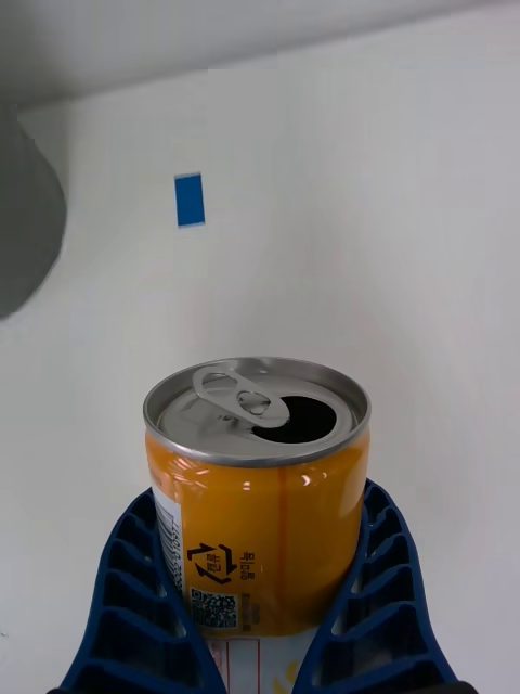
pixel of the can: (257,488)
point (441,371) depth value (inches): 9.9
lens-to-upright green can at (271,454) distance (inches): not found
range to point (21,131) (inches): 10.2
